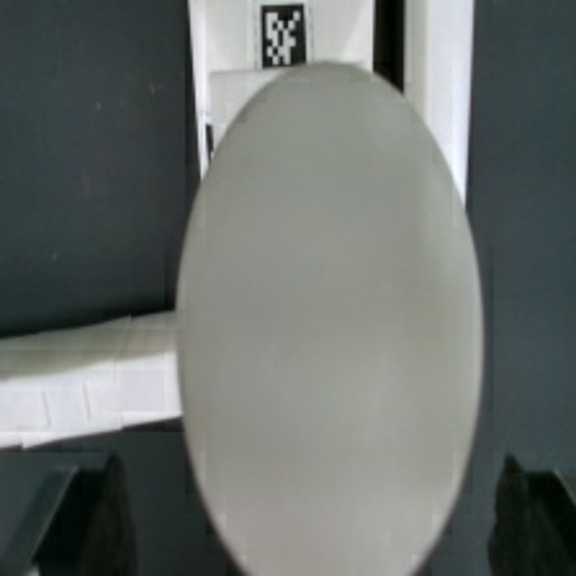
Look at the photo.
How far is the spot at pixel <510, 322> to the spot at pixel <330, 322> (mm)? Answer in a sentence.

That's roughly 210 millimeters.

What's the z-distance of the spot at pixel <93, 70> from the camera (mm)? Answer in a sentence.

I'd say 200 millimeters.

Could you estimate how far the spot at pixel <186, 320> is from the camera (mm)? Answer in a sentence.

The spot at pixel <186, 320> sits about 72 millimeters away.

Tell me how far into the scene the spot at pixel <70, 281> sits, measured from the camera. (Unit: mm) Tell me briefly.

Estimated at 221 millimeters.

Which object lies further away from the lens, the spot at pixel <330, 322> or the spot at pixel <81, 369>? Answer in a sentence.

I think the spot at pixel <81, 369>.

